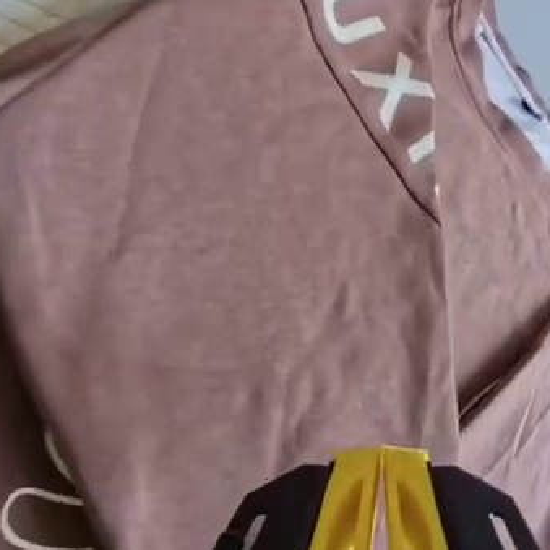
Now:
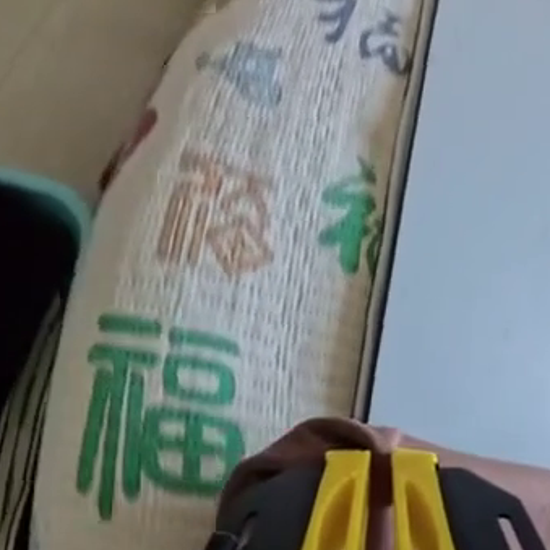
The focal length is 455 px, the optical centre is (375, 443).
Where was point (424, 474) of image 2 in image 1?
moved
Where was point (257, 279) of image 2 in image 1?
out of view
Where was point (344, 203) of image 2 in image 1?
out of view
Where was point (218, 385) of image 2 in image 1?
out of view
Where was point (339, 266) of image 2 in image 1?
out of view
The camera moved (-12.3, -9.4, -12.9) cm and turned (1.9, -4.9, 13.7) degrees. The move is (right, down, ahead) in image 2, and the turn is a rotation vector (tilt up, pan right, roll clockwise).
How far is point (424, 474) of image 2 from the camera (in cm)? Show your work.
Same point in image 1: it moved, so can't triangulate
Estimated depth ≈ 11.0 cm
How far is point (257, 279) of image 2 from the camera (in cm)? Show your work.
Same point in image 1: out of view, so can't triangulate
Estimated depth ≈ 21.6 cm
